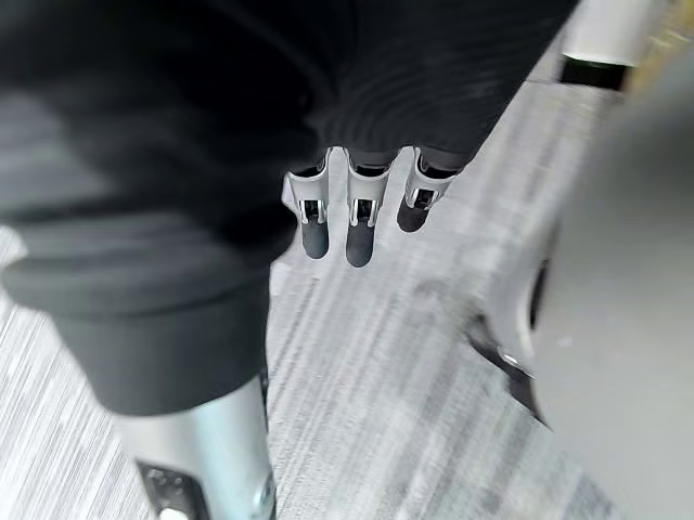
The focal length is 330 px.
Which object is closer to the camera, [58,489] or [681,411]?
[681,411]

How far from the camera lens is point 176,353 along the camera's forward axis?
5.7cm

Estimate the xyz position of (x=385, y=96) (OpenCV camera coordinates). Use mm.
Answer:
(9, -34, 62)

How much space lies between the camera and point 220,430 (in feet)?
0.210

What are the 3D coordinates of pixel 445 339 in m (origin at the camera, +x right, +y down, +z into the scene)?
(0.178, 0.109, 0.543)

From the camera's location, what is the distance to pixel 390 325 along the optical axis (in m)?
0.580

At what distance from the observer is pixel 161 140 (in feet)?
0.147

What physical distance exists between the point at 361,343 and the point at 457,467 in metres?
0.239

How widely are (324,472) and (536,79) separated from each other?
30.75 inches

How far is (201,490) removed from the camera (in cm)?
6.4

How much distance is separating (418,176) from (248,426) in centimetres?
9.9

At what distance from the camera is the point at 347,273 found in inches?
24.75

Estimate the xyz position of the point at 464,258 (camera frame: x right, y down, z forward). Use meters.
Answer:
(0.215, -0.027, 0.554)

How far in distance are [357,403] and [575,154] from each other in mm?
547

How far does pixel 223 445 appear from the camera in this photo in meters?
0.065

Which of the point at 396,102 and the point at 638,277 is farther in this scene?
the point at 638,277

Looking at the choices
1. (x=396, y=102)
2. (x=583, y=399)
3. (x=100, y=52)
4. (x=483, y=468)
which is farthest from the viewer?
(x=483, y=468)

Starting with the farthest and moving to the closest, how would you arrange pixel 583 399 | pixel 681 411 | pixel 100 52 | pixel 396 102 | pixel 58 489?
pixel 58 489 > pixel 583 399 > pixel 681 411 > pixel 396 102 > pixel 100 52

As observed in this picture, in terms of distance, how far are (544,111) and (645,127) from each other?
1.853ft

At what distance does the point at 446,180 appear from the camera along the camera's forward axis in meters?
0.119

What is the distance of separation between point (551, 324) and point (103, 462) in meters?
1.000

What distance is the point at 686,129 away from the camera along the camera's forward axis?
9.1 cm
